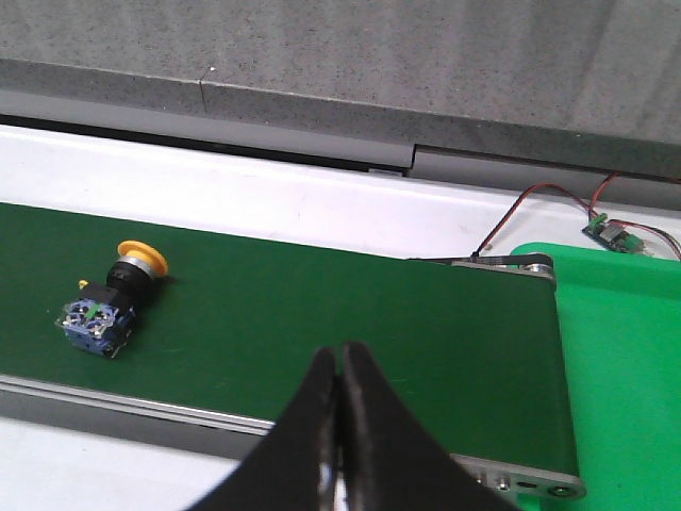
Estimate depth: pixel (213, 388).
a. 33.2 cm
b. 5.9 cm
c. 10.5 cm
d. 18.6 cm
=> a
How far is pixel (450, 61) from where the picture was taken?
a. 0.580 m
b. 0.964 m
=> a
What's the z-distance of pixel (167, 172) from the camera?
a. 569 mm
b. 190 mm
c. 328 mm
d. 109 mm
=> a
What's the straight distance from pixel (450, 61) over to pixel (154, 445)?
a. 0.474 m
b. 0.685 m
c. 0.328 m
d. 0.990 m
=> a
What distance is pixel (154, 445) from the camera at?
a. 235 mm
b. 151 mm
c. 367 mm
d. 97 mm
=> c
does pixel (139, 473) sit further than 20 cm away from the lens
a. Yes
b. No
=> a
